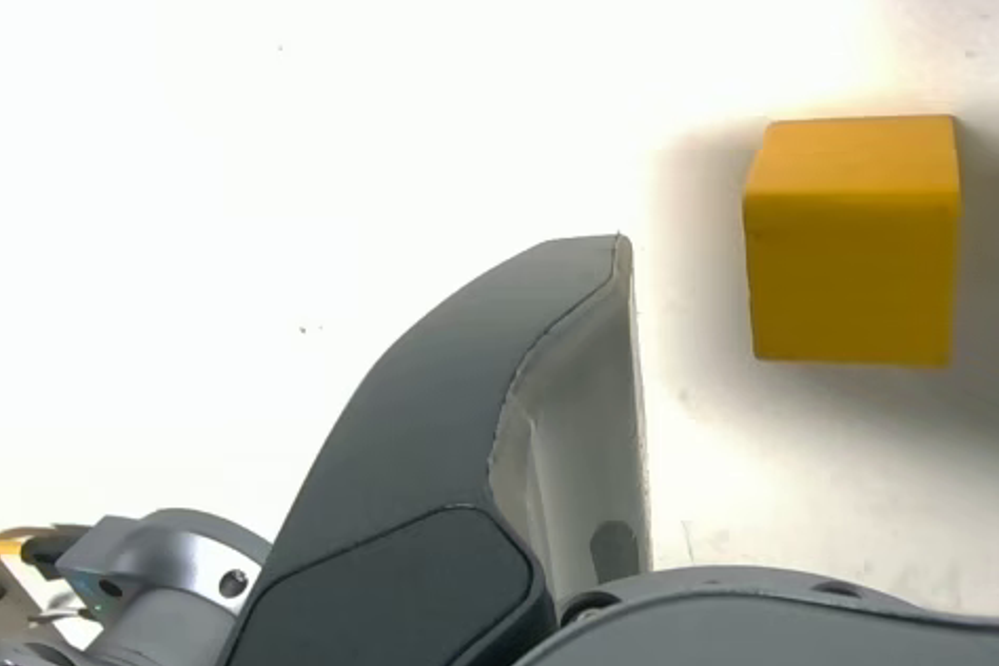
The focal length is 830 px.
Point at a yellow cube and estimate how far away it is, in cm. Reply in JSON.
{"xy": [850, 197], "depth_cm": 15.5}
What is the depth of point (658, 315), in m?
0.230
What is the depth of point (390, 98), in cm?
21.5
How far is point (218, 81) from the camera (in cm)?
22.8
